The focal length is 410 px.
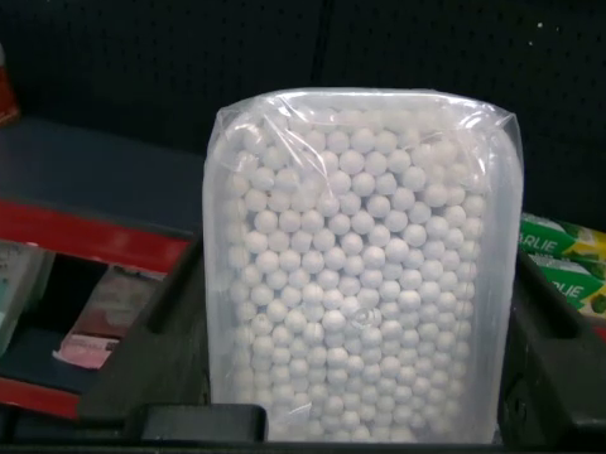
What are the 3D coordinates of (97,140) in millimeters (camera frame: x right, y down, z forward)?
(-238, -101, 486)

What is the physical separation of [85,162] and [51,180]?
0.144 feet

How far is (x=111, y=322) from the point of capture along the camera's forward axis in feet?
2.470

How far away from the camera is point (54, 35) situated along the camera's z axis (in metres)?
0.619

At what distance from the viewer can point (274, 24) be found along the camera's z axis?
56.6 cm

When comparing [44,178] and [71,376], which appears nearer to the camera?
[44,178]

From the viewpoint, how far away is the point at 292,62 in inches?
23.34

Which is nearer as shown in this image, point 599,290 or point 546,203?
point 599,290

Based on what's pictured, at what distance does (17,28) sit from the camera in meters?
0.623

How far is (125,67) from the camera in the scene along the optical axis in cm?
62.9

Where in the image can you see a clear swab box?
(364, 189)

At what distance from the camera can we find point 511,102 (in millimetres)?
575

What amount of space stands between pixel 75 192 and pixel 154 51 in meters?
0.303

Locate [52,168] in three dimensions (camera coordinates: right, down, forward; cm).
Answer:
(-26.0, -6.1, 43.4)

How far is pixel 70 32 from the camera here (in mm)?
614

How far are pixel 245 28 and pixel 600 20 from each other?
0.456 metres

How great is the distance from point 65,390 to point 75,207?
0.449 meters

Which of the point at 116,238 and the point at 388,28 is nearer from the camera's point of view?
the point at 116,238
